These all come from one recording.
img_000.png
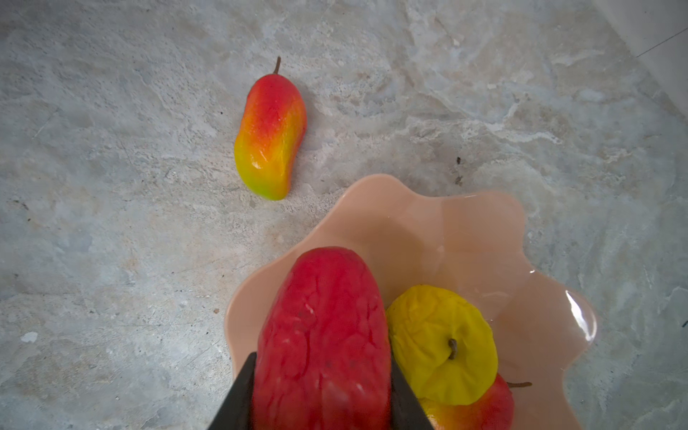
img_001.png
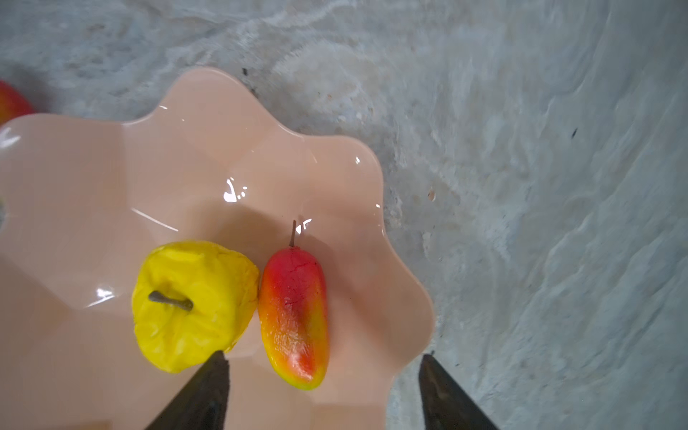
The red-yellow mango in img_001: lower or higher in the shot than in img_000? lower
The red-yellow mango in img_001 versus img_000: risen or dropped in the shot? dropped
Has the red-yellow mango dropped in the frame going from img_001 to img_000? no
